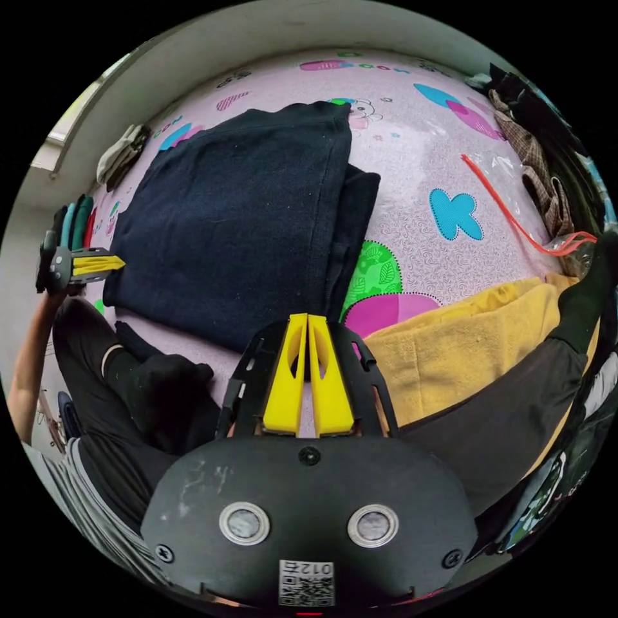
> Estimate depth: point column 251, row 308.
Around 22.0 cm.
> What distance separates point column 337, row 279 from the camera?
Around 20.3 cm.
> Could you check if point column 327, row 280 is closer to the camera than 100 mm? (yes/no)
No.
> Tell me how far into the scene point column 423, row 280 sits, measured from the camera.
Roughly 20.6 cm.
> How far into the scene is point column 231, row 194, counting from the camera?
Roughly 23.6 cm.
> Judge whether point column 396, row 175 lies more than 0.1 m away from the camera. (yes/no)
Yes.
